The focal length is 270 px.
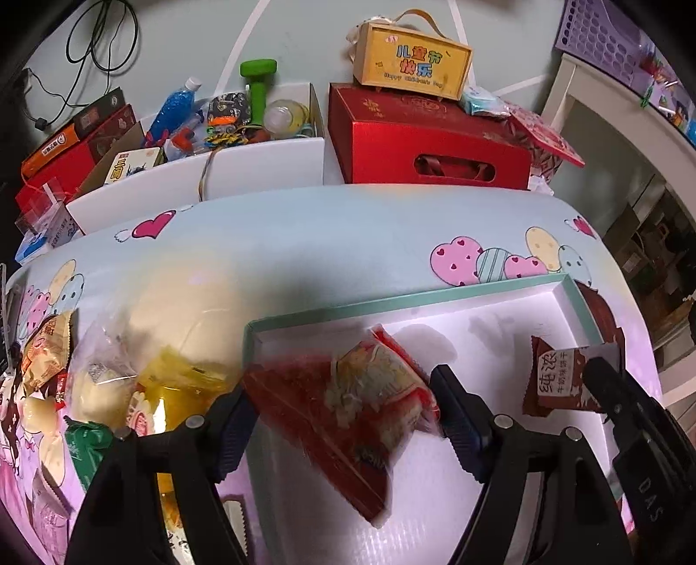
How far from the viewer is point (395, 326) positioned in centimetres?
19.1

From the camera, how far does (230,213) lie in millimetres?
247

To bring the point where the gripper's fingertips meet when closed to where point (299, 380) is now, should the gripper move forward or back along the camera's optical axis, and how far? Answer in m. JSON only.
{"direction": "back", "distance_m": 0.040}

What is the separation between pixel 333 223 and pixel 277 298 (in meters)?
0.094

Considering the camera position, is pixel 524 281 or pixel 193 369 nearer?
pixel 193 369

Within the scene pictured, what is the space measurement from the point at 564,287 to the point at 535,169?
0.417m

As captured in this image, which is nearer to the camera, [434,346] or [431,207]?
[434,346]

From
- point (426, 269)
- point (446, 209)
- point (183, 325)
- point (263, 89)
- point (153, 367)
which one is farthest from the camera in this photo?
point (263, 89)

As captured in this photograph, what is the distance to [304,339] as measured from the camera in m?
0.177

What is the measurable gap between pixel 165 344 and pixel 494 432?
0.701 feet

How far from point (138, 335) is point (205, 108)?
484 mm

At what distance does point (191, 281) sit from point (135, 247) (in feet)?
0.335

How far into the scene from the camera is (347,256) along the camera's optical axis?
0.226 m

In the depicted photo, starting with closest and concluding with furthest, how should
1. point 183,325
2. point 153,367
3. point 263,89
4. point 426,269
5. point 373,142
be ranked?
1. point 153,367
2. point 183,325
3. point 426,269
4. point 373,142
5. point 263,89

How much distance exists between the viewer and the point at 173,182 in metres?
0.254

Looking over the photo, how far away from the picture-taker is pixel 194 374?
140 millimetres

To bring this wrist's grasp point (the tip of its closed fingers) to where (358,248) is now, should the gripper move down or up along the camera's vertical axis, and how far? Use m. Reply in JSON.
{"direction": "up", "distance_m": 0.079}

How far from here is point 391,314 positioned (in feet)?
0.602

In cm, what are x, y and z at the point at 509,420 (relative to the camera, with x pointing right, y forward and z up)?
(5.4, 7.0, -4.0)

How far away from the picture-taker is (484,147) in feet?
1.069

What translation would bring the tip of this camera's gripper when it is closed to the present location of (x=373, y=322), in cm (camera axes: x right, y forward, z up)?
(1.9, 5.5, 1.9)

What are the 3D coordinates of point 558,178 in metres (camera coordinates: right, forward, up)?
(0.796, 0.693, 0.453)

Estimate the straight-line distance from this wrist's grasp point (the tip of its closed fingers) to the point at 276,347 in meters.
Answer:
0.062

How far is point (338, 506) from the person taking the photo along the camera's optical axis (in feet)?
0.415

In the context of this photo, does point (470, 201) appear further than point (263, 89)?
No

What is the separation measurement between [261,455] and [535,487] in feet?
0.661

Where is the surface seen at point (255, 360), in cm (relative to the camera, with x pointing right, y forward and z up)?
(-5.8, 16.0, -3.9)
